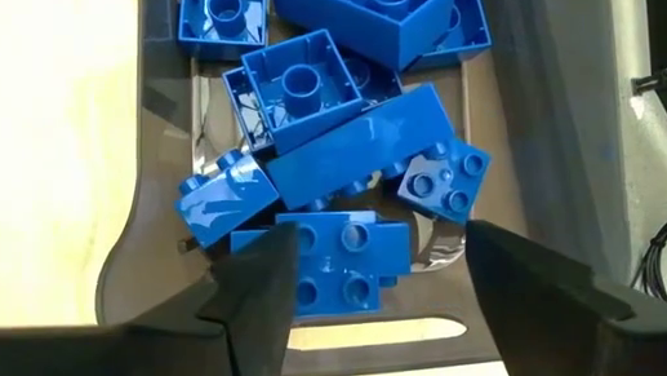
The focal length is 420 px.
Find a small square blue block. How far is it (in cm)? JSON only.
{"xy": [222, 200], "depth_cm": 14.5}
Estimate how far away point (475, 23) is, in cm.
17.5
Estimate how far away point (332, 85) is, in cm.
14.6
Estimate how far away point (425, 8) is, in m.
0.14
